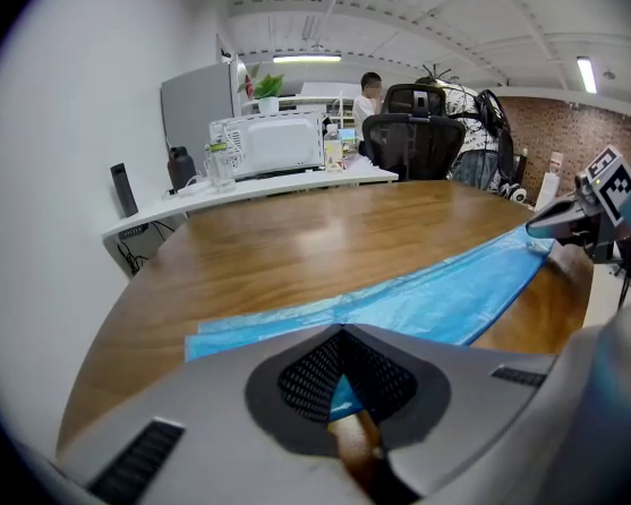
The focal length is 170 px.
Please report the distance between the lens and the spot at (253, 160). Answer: Around 61.5 cm.
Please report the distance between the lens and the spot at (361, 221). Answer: Around 30.2 cm.
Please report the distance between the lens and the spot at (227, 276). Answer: Around 21.5 cm.
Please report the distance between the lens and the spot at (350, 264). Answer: Around 20.8 cm.
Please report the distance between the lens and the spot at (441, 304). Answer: Around 13.9 cm.
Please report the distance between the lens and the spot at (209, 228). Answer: Around 35.5 cm.
